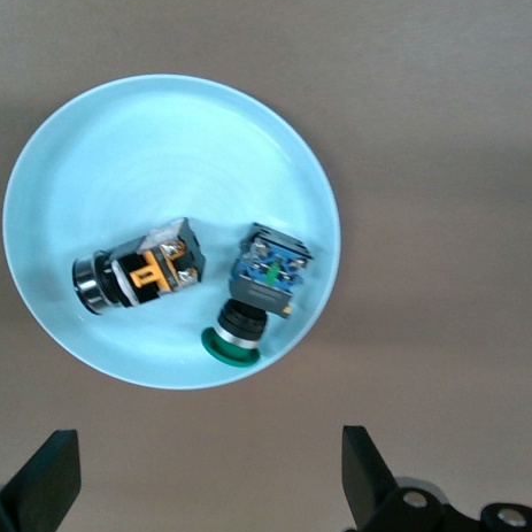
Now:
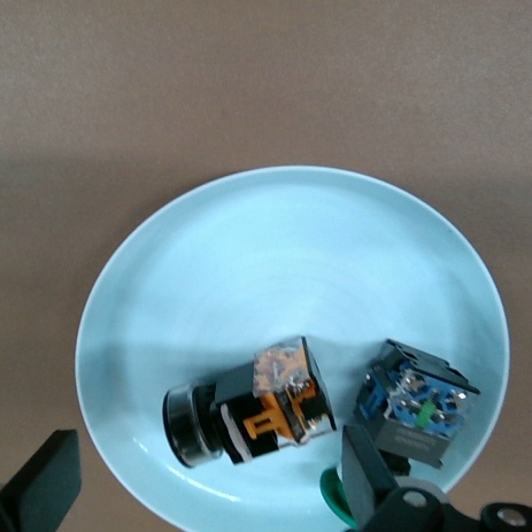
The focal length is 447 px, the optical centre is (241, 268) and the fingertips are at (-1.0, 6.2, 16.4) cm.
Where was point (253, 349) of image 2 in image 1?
[147, 228]
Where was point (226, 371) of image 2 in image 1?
[124, 243]
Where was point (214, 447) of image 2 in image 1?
[114, 299]
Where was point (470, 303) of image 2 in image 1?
[314, 195]
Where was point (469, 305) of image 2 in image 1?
[313, 196]
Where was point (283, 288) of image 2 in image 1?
[169, 178]
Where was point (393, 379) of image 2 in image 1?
[249, 248]
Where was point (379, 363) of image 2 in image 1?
[245, 240]
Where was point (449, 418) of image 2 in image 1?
[291, 278]
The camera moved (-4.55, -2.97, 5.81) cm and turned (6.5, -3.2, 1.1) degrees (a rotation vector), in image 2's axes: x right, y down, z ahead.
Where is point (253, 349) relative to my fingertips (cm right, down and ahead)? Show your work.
Match in image 1: (147, 228)
Lens distortion: small
Corrected for the turn = (147, 228) rotated by (-6.5, 3.2, -1.1) degrees = (173, 281)
Disparity in x = 173 - 253 = -80 px
Pixels from centre = 173 - 241 = -68 px
Depth = (focal length · move right - pixels from centre · move ahead) / disparity = (447 · (-4.55) - (-68) · 5.81) / (-80) = (-2033.85 - (-395.08)) / (-80) = -1638.77 / (-80) = 20.5 cm
Right of the camera = (x - centre x) · depth / focal length = (253 - 241) · 20.5 / 447 = 0.6 cm
Down from the camera = (y - centre y) · depth / focal length = (349 - 268) · 20.5 / 447 = 3.7 cm
Offset = (right, down, depth) - fingertips = (0.6, 3.7, 20.5) - (-1.0, 6.2, 16.4) = (1.6, -2.5, 4.1) cm
Between the fingers? no
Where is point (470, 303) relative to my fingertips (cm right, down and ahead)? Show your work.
Match in image 1: (314, 195)
Lens distortion: small
Corrected for the turn = (314, 195) rotated by (-6.5, 3.2, -1.1) degrees = (338, 244)
Disparity in x = 338 - 470 = -132 px
Pixels from centre = 338 - 241 = 97 px
Depth = (focal length · move right - pixels from centre · move ahead) / disparity = (447 · (-4.55) - 97 · 5.81) / (-132) = (-2033.85 - 563.57) / (-132) = -2597.42 / (-132) = 19.7 cm
Right of the camera = (x - centre x) · depth / focal length = (470 - 241) · 19.7 / 447 = 10.1 cm
Down from the camera = (y - centre y) · depth / focal length = (303 - 268) · 19.7 / 447 = 1.5 cm
Offset = (right, down, depth) - fingertips = (10.1, 1.5, 19.7) - (-1.0, 6.2, 16.4) = (11.1, -4.7, 3.3) cm
Between the fingers? no
